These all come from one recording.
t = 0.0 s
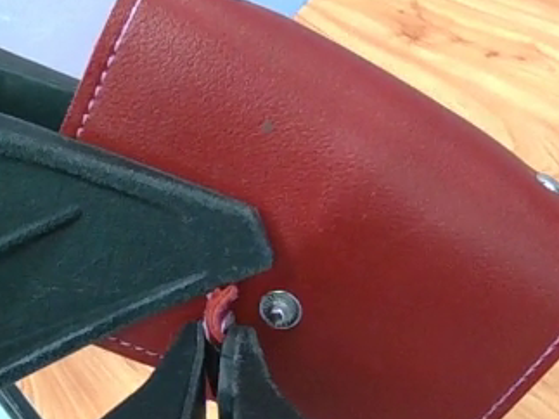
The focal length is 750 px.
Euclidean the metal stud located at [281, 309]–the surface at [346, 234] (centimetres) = 2.0
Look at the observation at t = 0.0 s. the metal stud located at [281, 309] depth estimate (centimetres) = 14.5
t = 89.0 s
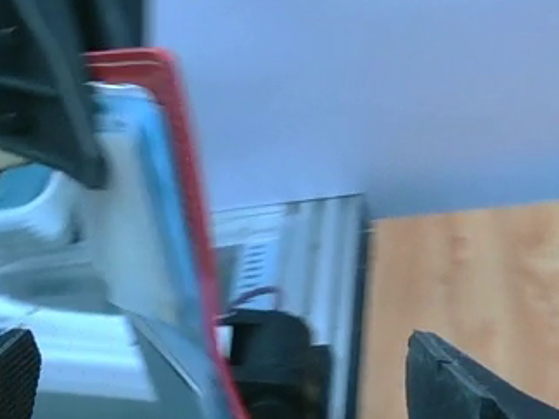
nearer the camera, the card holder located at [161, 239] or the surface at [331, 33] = card holder located at [161, 239]
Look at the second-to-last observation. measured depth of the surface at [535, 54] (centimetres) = 56.1
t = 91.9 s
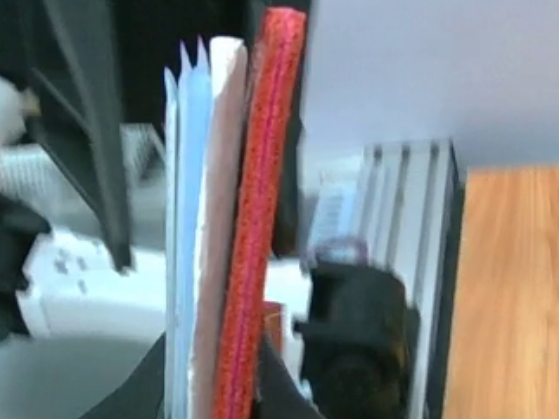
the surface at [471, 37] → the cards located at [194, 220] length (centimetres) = 64.5
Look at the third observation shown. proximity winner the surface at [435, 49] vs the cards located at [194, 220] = cards located at [194, 220]
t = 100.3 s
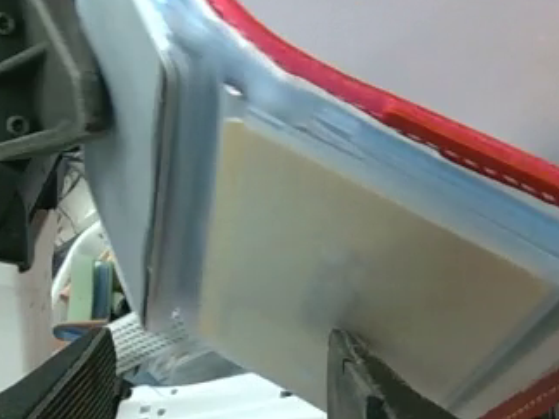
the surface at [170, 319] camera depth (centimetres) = 17.5
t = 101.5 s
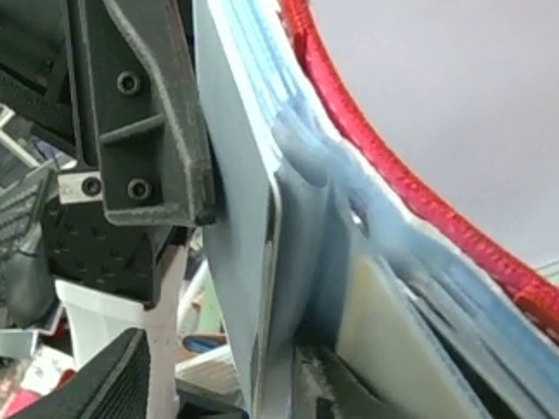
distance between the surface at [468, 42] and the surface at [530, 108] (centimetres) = 7.8
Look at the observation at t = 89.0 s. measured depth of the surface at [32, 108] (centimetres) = 26.2
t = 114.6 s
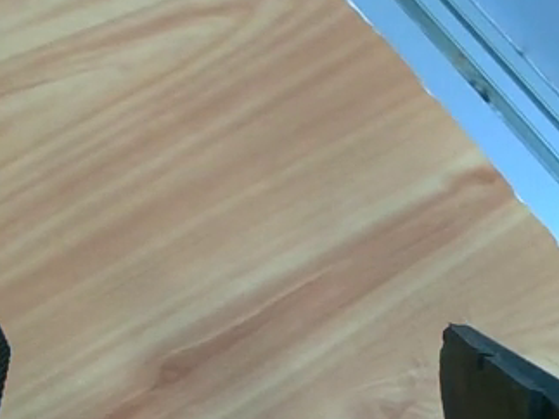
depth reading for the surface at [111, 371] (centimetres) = 23.9
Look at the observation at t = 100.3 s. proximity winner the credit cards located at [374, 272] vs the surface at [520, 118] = credit cards located at [374, 272]
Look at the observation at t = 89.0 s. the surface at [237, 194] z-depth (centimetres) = 86.9
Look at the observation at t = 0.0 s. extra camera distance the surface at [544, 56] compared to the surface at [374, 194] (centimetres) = 42.0
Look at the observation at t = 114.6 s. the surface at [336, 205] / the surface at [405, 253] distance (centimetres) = 3.1
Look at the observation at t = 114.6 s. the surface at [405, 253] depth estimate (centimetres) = 27.0
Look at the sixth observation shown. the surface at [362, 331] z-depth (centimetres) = 25.6
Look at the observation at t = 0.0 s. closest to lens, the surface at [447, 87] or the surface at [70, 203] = surface at [70, 203]
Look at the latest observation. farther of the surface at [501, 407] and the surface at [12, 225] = surface at [12, 225]
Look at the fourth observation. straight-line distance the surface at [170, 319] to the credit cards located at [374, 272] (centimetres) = 6.6
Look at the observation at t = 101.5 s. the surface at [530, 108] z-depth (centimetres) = 62.6
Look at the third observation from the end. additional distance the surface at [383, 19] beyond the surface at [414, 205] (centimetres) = 52.4
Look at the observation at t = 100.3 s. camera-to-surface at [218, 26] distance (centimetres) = 11.3
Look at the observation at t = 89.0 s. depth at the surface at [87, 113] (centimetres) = 22.0
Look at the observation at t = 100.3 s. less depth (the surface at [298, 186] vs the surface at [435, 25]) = surface at [298, 186]
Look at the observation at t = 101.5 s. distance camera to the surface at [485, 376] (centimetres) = 8.8
